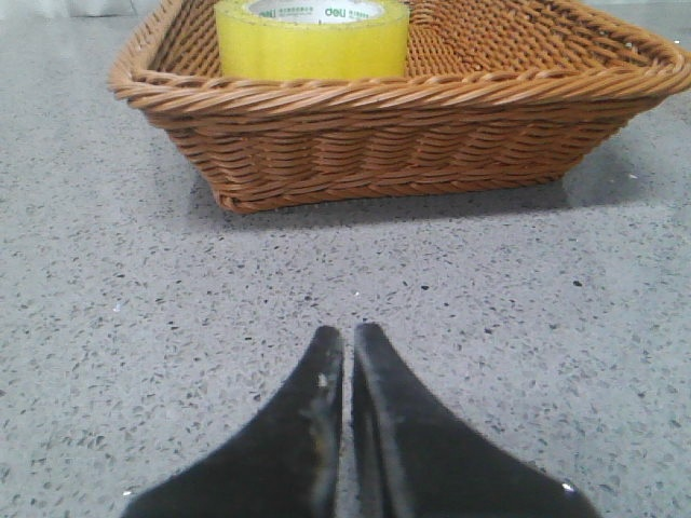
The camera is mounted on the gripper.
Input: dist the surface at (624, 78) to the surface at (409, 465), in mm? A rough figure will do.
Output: 195 millimeters
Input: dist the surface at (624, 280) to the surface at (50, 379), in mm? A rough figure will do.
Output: 206 millimeters
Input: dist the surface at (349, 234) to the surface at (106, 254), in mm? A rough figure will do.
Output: 101 millimeters
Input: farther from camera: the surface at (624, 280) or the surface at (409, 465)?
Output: the surface at (624, 280)
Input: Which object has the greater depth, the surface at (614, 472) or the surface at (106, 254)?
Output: the surface at (106, 254)
